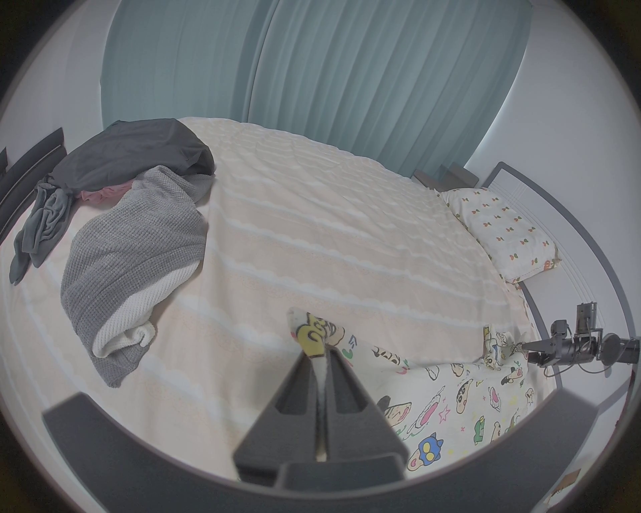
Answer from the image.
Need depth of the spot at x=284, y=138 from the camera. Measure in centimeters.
69.7
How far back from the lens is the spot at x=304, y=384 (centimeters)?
6.1
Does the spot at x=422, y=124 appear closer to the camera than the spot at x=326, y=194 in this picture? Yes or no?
no
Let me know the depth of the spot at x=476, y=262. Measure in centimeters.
46.4
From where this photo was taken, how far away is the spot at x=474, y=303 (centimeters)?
31.2
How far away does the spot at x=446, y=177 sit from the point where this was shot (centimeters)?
110.3
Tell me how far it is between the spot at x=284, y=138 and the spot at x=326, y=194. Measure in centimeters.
51.9
